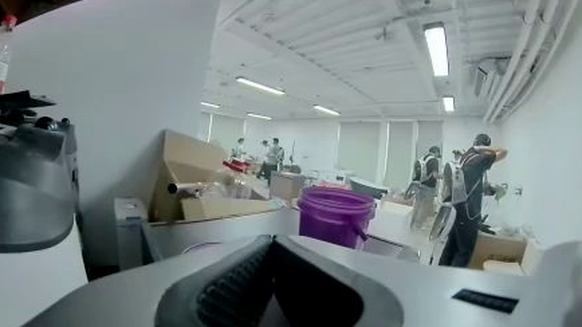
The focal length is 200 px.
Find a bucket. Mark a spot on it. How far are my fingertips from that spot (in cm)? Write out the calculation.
Where the fingertips would meet: pixel (286, 230), depth ≈ 11.0 cm
Bucket: pixel (334, 212), depth ≈ 34.2 cm
Ahead = object depth − fingertip depth = 34.2 − 11.0 = 23.2 cm
Right of the fingertips ≈ 10.3 cm
Down from the fingertips ≈ 8.0 cm
Total distance = √(ahead² + right² + down²) = √(23.2² + 10.3² + 8.0²) = 26.6 cm
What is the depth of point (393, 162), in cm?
488.8
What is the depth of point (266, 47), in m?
2.667
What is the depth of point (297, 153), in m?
6.019
